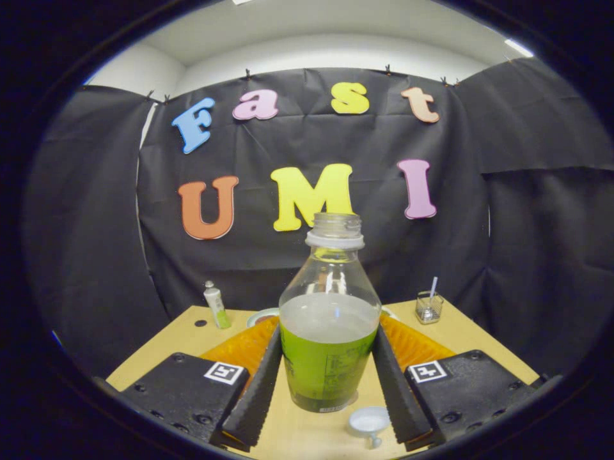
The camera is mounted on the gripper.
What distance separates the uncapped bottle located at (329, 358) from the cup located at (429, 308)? 68.4 centimetres
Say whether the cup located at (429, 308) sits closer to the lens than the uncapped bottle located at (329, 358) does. no
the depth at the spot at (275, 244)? 81.3 centimetres
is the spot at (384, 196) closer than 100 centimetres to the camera yes
